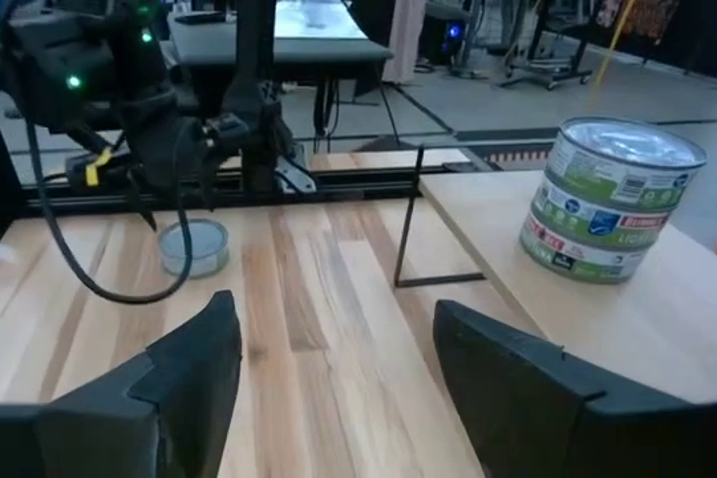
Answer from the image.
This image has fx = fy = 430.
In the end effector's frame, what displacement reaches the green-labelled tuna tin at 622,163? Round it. 19 centimetres right, 1 centimetre up, 17 centimetres forward
